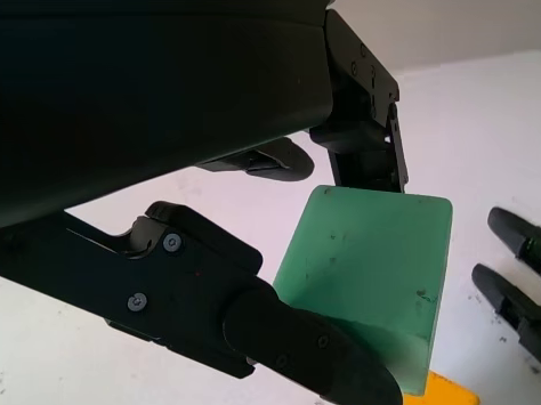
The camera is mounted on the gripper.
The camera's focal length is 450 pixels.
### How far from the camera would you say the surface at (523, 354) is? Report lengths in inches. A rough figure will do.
I'd estimate 12 in.

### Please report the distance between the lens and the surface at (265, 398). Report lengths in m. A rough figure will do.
0.30 m from the camera.

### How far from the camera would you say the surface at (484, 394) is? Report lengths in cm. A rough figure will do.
Somewhere near 29 cm.

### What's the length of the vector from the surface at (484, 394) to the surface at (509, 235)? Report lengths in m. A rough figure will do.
The distance is about 0.14 m.

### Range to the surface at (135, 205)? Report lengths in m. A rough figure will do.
Estimated at 0.47 m.

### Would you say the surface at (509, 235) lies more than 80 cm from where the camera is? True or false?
False.

